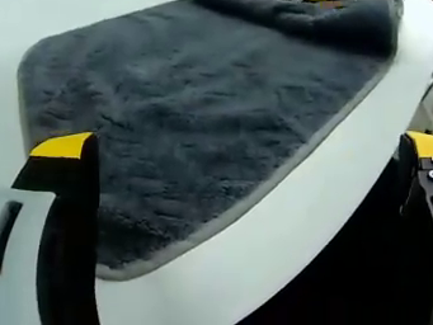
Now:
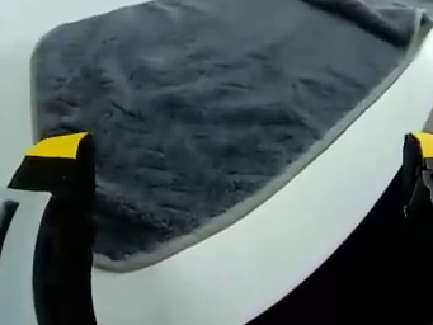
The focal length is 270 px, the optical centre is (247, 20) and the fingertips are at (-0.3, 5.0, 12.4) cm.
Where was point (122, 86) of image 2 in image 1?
[110, 98]
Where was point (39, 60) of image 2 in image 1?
[26, 74]
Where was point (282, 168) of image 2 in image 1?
[270, 172]
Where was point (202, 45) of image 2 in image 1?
[186, 55]
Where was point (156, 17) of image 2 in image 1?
[140, 28]
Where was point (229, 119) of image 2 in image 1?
[216, 127]
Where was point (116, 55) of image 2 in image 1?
[102, 67]
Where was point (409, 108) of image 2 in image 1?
[392, 110]
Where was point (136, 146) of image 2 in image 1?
[127, 156]
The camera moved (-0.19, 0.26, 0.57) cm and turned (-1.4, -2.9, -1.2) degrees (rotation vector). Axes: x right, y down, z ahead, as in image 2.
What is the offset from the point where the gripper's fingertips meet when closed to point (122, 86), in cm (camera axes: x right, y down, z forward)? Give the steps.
In image 1: (110, 98)
Lens distortion: too large to triangulate
Depth ≈ 21.3 cm
Right of the camera ≈ -10.9 cm
Down from the camera ≈ 5.7 cm
From the fingertips = (right, down, depth) - fingertips = (-10.9, 5.7, 21.3) - (-0.3, 5.0, 12.4) = (-10.6, 0.7, 8.9) cm
Between the fingers? no
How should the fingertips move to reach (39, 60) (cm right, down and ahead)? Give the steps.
In image 1: (26, 74)
Lens distortion: too large to triangulate
Depth ≈ 23.7 cm
Right of the camera ≈ -23.5 cm
Down from the camera ≈ 4.5 cm
From the fingertips = (right, down, depth) - fingertips = (-23.5, 4.5, 23.7) - (-0.3, 5.0, 12.4) = (-23.2, -0.5, 11.3) cm
Between the fingers? no
